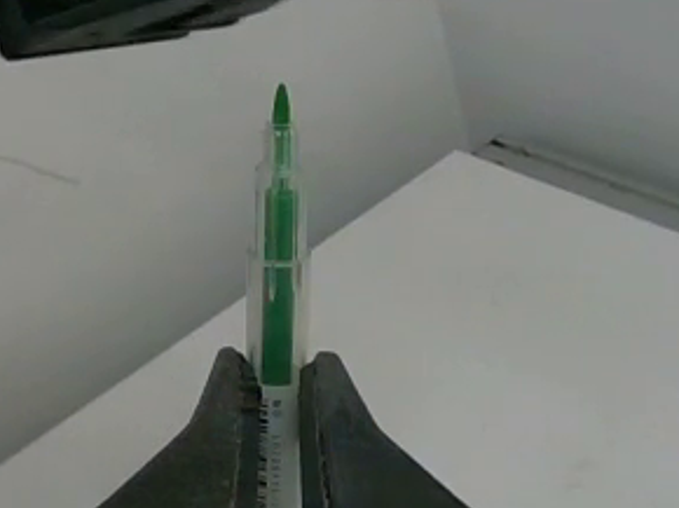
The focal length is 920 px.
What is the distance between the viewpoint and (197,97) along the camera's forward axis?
2.703 ft

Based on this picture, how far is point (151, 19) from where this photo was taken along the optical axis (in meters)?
0.174

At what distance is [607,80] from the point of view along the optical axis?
31.59 inches

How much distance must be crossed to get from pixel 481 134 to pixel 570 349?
0.404 metres

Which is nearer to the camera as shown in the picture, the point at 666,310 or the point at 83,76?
the point at 666,310

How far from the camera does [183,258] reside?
875 mm

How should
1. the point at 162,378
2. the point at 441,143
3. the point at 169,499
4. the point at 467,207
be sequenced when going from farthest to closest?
the point at 441,143, the point at 467,207, the point at 162,378, the point at 169,499

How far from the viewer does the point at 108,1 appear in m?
0.171

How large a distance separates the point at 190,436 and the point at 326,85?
32.13 inches

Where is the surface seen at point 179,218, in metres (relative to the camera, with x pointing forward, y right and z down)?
(0.856, -0.151, -0.033)

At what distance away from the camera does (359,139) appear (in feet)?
3.100

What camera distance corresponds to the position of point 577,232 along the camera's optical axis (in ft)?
2.461

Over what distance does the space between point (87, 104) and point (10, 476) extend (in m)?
0.309

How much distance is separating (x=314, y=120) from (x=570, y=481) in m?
0.464

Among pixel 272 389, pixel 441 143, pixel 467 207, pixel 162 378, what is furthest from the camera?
pixel 441 143

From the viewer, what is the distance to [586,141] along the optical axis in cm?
86.7

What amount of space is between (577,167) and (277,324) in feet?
2.544

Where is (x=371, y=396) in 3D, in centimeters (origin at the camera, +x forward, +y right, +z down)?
(66.8, 2.2, 10.3)

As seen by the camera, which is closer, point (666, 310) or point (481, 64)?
point (666, 310)

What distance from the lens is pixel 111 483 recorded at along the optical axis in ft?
2.208

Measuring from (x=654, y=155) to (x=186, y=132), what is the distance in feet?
1.353

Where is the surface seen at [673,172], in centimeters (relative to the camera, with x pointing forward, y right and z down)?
(79.8, 28.4, -7.0)
